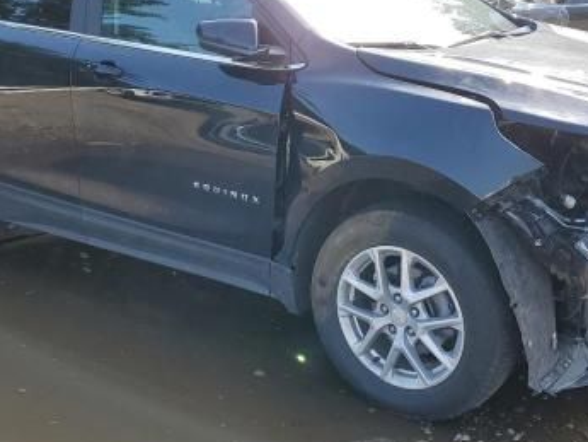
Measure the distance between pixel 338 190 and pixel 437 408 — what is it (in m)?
0.89

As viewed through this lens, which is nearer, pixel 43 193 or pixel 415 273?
pixel 415 273

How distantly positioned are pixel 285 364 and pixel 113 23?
5.75ft

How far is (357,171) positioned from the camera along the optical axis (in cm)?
350

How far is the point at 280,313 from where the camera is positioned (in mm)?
4659

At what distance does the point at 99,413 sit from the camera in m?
3.76

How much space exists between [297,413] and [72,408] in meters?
0.89

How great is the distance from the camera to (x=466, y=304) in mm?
3328

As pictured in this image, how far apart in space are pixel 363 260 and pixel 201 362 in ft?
3.26

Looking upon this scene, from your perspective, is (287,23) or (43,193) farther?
(43,193)

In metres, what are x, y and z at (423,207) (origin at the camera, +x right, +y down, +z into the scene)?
(0.48, -0.05, 3.48)

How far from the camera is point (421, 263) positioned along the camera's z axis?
11.3 feet

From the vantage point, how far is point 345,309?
3663mm

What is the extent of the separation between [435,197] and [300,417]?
996mm

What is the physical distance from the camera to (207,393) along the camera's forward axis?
12.8ft

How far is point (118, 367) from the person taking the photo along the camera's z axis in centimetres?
414

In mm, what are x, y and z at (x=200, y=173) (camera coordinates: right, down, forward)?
(-396, -203, 4014)

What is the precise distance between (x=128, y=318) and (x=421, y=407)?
1.70 metres

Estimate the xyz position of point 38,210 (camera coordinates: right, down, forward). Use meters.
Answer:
(-1.29, -0.05, 4.82)

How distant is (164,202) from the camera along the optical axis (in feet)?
13.8

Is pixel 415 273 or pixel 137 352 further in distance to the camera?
pixel 137 352
